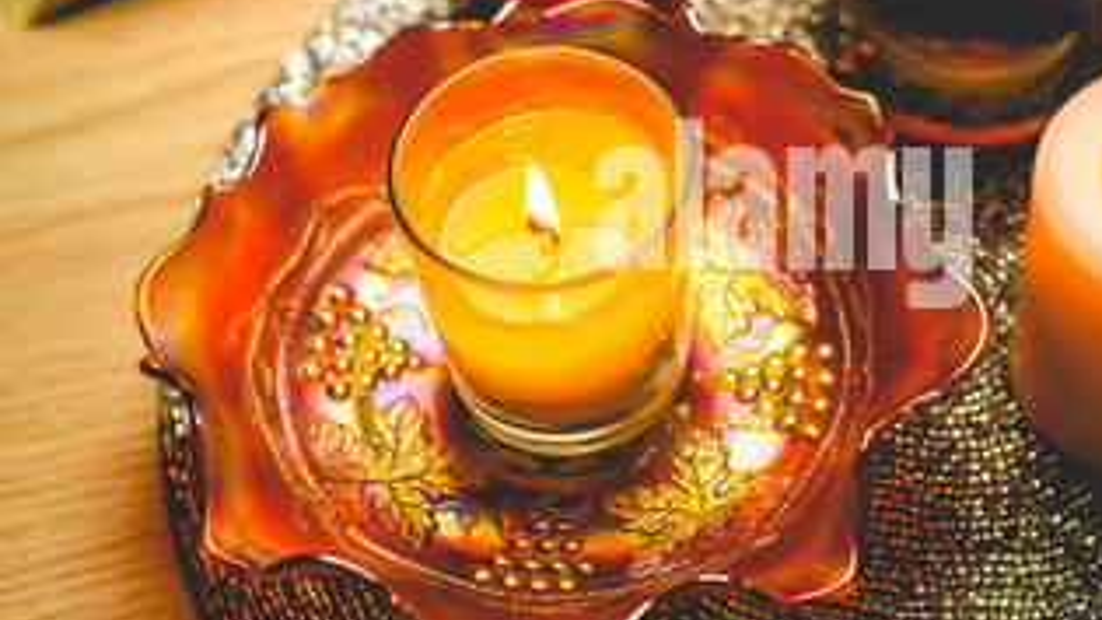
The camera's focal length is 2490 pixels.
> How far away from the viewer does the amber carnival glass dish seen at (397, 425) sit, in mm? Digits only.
525
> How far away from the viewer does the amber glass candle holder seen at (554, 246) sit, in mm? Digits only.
512
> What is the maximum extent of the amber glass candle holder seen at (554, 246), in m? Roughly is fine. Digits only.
0.09
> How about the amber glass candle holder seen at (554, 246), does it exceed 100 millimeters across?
no
